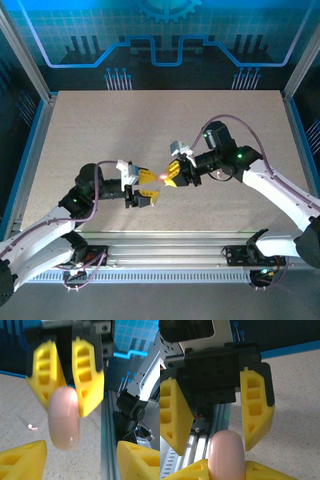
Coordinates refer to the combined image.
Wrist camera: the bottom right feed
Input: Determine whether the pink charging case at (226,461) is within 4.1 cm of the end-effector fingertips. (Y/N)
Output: Y.
